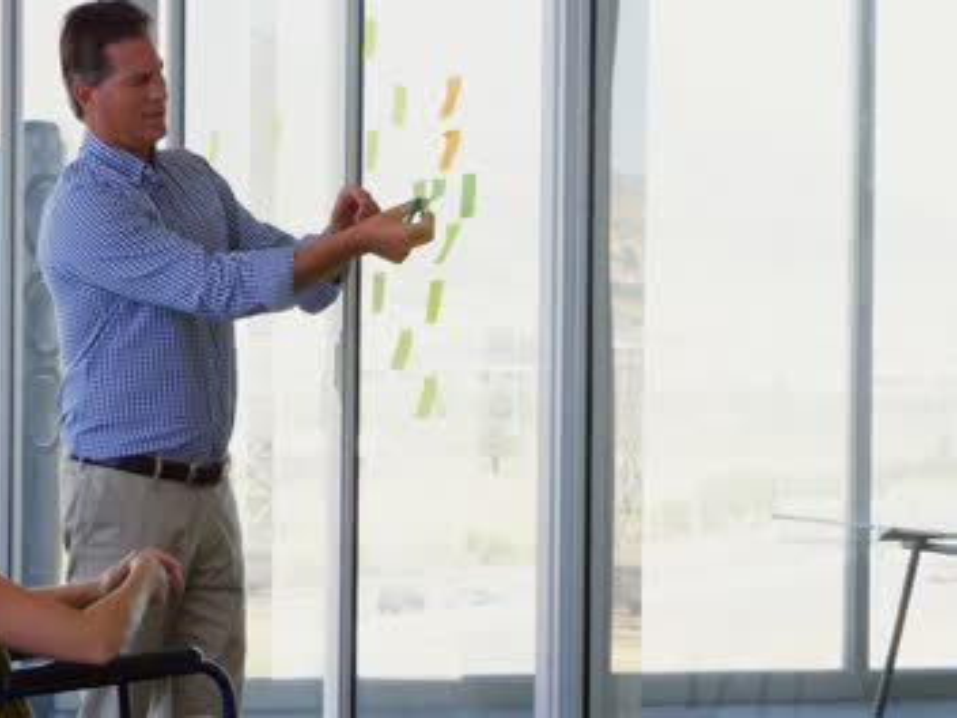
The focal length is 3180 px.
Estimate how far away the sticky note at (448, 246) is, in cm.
513.8
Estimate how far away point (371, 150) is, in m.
5.687
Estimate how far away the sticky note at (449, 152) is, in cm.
514.8
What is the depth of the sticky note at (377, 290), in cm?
554.1
